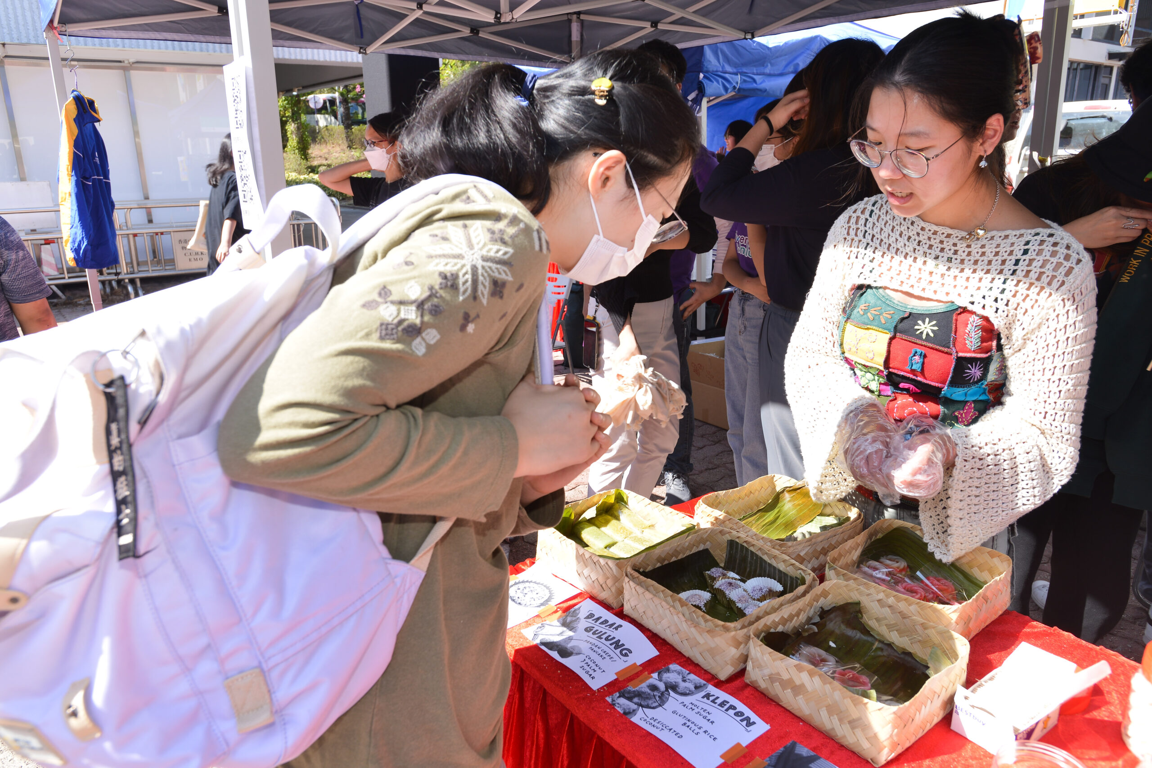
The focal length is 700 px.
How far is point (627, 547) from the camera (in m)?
1.777
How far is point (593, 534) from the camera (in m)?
1.843
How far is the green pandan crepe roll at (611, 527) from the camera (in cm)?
189.5
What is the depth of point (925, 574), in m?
1.623
